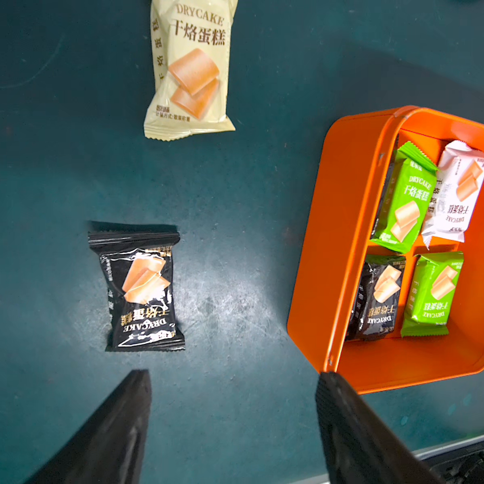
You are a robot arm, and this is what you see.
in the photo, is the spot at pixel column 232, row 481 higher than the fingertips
No.
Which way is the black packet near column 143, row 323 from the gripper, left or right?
Pretty sure it's left.
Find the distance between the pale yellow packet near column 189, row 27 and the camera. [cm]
About 14.0 cm from the camera.
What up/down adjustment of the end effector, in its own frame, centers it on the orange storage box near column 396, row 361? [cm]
The TCP, moving up or down in gripper coordinates to center on the orange storage box near column 396, row 361, needs to go 11.0 cm down.
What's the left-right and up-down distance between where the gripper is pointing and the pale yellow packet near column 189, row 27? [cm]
The move is 2.4 cm to the left and 11.5 cm up.
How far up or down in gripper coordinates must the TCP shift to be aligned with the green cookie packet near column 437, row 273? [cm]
The up/down move of the end effector in its own frame that lines it up with the green cookie packet near column 437, row 273 is 5.3 cm down.
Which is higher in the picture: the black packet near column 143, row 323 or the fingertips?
The black packet near column 143, row 323 is higher in the picture.
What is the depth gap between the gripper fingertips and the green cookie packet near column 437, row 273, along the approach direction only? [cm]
The green cookie packet near column 437, row 273 is 14.5 cm ahead.
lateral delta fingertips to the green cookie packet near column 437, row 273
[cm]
Estimate: 18.5 cm to the right.
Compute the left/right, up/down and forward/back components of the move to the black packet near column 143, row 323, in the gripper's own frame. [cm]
The hand-frame displacement from the fingertips to the black packet near column 143, row 323 is 6.0 cm to the left, 3.9 cm down and 7.1 cm forward.
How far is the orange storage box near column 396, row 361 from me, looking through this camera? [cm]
23.6 cm.
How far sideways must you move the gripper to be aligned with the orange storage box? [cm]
14.0 cm to the right, more or less.
